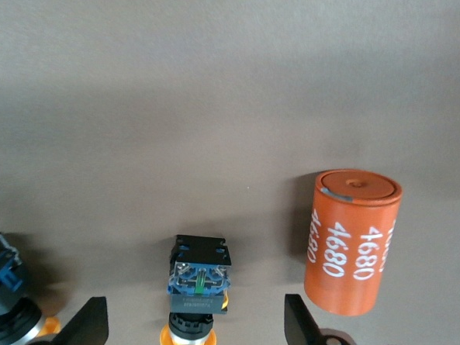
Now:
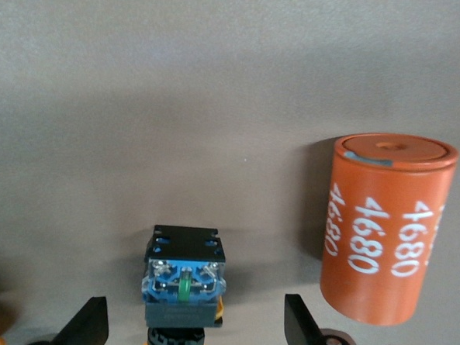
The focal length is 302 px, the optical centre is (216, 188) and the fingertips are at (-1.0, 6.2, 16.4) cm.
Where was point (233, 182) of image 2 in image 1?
[238, 203]
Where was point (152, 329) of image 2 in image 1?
[173, 314]
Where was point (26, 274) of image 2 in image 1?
[77, 269]
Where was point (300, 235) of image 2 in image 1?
[289, 244]
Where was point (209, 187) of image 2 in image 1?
[219, 206]
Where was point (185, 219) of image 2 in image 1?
[199, 229]
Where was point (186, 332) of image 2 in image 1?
[199, 317]
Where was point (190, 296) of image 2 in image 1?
[204, 290]
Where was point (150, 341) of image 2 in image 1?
[171, 323]
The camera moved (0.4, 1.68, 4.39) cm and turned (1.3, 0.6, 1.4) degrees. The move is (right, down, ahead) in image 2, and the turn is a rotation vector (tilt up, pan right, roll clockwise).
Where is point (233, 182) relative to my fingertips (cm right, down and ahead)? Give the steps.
Match in image 1: (238, 203)
Lens distortion: small
Without the rotation = (238, 203) rotated by (-1.3, -0.6, -1.4) degrees = (235, 209)
Shift in y = 209 - 182 = 27 px
Pixels from centre = 209 - 188 = 21 px
Depth = (focal length * move down - pixels from centre * move ahead) / shift = (302 * 1.68 - 21 * 4.39) / 27 = (507.36 - 92.19) / 27 = 415.17 / 27 = 15.4 cm
Right of the camera = (x - centre x) * depth / focal length = (233 - 216) * 15.4 / 302 = 0.9 cm
Down from the camera = (y - centre y) * depth / focal length = (182 - 188) * 15.4 / 302 = -0.3 cm
From the fingertips = (right, down, depth) - fingertips = (0.9, -0.3, 15.4) - (-1.0, 6.2, 16.4) = (1.9, -6.5, -1.0) cm
Between the fingers? no
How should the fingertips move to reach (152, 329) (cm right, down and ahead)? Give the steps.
Match in image 1: (173, 314)
Lens distortion: small
Without the rotation = (173, 314) rotated by (-1.3, -0.6, -1.4) degrees = (173, 323)
Shift in x = 173 - 152 = 21 px
Pixels from centre = 173 - 216 = -43 px
Depth = (focal length * move right - pixels from centre * move ahead) / shift = (302 * 0.4 - (-43) * 4.39) / 21 = (120.8 - (-188.77)) / 21 = 309.57 / 21 = 14.7 cm
Right of the camera = (x - centre x) * depth / focal length = (152 - 216) * 14.7 / 302 = -3.1 cm
Down from the camera = (y - centre y) * depth / focal length = (329 - 188) * 14.7 / 302 = 6.9 cm
From the fingertips = (right, down, depth) - fingertips = (-3.1, 6.9, 14.7) - (-1.0, 6.2, 16.4) = (-2.1, 0.7, -1.7) cm
Between the fingers? maybe
